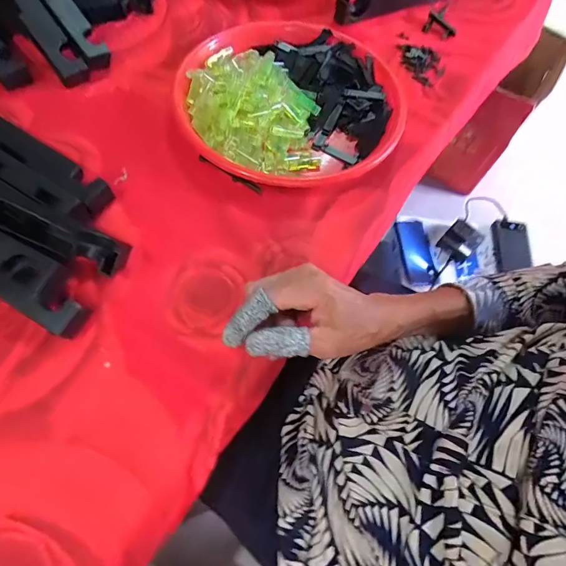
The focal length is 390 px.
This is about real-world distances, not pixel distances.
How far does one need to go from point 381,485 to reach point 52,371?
0.27 meters

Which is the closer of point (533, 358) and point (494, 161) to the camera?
point (533, 358)

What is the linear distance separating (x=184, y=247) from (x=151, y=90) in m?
0.21

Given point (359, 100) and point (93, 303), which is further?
point (359, 100)

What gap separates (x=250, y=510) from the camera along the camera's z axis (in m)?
0.37

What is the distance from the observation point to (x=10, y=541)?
26.6 cm

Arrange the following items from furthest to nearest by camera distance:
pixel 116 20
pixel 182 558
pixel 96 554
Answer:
pixel 182 558 > pixel 116 20 > pixel 96 554

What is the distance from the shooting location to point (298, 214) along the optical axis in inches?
15.21

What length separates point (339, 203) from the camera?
0.41 meters

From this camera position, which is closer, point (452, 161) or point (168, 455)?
point (168, 455)

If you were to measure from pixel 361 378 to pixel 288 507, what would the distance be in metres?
0.13

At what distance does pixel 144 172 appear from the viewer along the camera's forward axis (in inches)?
15.49

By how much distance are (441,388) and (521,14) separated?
68.6 centimetres

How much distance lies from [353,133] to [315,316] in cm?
25.0

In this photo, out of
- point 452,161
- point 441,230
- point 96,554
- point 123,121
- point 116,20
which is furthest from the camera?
point 452,161

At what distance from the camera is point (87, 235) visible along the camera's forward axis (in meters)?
0.33

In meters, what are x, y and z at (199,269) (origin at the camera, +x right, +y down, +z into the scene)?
(-0.077, -0.012, 0.356)

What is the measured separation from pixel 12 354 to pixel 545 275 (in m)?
0.48

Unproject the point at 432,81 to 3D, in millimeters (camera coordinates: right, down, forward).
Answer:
(193, -259, 497)

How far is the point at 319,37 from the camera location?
48.2 centimetres

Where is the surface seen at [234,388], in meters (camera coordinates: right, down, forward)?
(-0.039, 0.086, 0.315)

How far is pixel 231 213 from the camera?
380mm

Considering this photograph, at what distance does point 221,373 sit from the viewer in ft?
1.04
